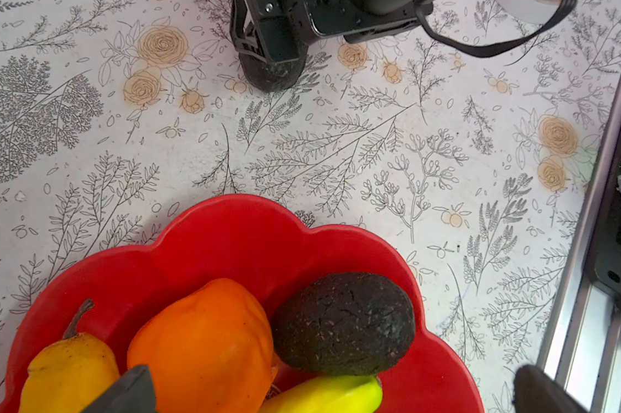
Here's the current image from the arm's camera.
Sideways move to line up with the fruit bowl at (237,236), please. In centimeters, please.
left 6.1 cm
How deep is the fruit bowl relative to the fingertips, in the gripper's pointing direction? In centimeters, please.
12.3 cm
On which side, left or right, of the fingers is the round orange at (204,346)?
left
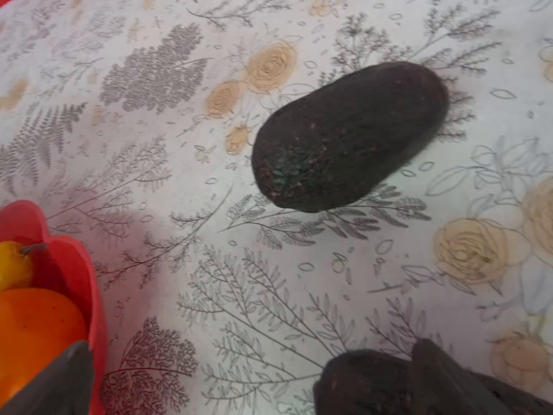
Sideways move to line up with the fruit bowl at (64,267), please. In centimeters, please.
left 11.4 cm
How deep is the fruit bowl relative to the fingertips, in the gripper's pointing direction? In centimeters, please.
10.4 cm
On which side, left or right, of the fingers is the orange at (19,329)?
left
